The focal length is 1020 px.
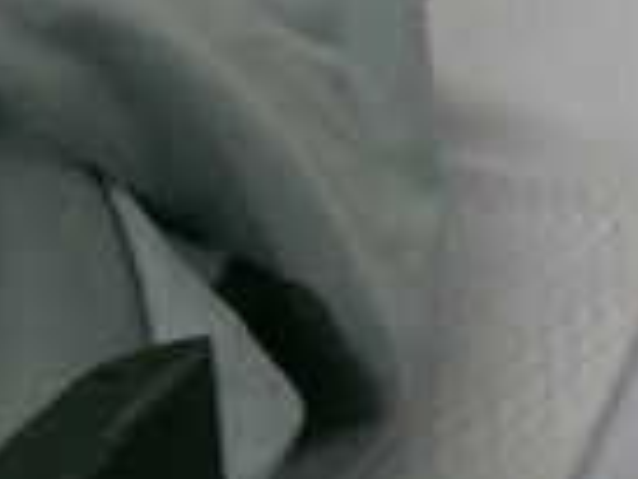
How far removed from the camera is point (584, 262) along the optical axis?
223 millimetres

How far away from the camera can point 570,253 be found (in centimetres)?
22.5

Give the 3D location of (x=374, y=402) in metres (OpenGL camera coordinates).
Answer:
(0.010, -0.028, -0.176)

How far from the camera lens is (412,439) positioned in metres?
0.200

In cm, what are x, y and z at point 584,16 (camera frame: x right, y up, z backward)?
(7.7, 6.5, -28.9)

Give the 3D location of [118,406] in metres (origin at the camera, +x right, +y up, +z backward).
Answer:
(-0.016, -0.014, -0.086)

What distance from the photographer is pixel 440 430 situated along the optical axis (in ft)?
0.657

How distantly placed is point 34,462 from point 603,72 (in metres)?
0.223

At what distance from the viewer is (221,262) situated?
0.546 feet

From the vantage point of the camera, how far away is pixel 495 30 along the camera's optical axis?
291 millimetres

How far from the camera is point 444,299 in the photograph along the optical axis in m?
0.223

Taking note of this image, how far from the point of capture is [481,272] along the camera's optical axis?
0.744 ft

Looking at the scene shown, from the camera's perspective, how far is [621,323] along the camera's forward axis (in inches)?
8.21
